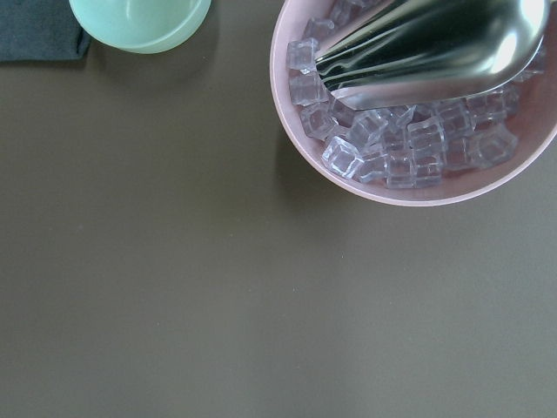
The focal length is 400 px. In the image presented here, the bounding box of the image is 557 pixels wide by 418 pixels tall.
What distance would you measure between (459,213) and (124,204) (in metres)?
0.316

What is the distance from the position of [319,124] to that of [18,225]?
334 mm

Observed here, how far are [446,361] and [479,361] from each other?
28 mm

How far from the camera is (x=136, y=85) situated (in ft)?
1.329

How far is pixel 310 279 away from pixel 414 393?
0.435ft

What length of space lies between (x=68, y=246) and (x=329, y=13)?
0.333 metres

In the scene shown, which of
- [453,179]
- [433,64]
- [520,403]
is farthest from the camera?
[520,403]

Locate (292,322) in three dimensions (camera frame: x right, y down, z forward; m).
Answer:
(0.012, 0.106, 0.371)

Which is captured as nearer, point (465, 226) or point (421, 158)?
point (421, 158)

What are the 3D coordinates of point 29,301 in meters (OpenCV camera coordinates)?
(-0.260, 0.098, 0.417)

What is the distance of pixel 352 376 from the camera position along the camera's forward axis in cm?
36.0

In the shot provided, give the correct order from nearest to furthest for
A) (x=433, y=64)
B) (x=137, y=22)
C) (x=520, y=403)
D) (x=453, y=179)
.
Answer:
(x=433, y=64)
(x=453, y=179)
(x=520, y=403)
(x=137, y=22)

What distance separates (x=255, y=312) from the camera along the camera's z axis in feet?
1.237

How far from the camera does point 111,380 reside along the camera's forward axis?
39.8cm

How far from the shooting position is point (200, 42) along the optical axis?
1.297ft

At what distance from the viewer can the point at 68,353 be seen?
1.335ft

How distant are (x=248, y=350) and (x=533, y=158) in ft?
0.919

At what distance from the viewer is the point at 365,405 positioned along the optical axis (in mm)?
358

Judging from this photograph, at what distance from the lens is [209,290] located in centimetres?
38.5

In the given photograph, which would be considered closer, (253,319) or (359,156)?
(359,156)

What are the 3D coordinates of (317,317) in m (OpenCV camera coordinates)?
(0.034, 0.100, 0.367)

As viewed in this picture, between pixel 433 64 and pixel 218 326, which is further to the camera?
pixel 218 326

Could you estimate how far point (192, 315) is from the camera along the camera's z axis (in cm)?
38.7
